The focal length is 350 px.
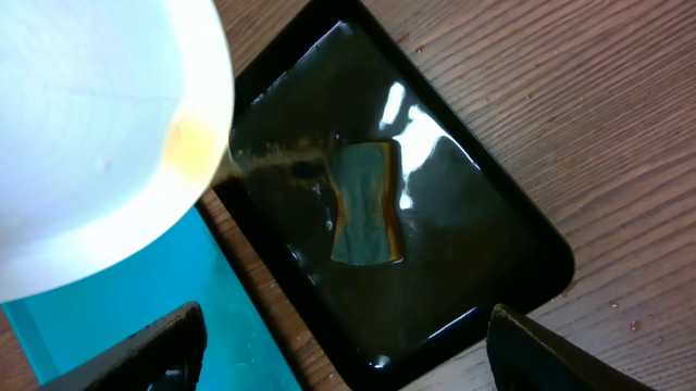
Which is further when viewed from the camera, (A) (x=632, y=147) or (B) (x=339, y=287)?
(B) (x=339, y=287)

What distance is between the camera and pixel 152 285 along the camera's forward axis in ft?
1.209

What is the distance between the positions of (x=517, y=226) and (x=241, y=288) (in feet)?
0.786

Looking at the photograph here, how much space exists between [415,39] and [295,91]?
11.0 cm

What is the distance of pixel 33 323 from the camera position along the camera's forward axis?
42.3cm

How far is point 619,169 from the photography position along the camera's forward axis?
0.243 m

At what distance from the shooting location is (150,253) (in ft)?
1.206

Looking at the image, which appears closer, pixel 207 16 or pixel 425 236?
pixel 207 16

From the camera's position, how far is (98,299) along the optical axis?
393mm

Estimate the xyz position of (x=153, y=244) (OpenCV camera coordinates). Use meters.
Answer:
(-0.199, 0.053, 0.366)

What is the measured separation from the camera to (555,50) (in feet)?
0.828

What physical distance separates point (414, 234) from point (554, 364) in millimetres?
219

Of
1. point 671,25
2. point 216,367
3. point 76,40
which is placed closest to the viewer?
point 76,40

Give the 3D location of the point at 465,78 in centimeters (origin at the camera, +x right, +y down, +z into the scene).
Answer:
(9.4, -8.9, 27.1)

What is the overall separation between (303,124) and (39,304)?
15.79 inches

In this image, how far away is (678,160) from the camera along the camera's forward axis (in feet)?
0.764

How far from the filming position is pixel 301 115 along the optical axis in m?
0.309
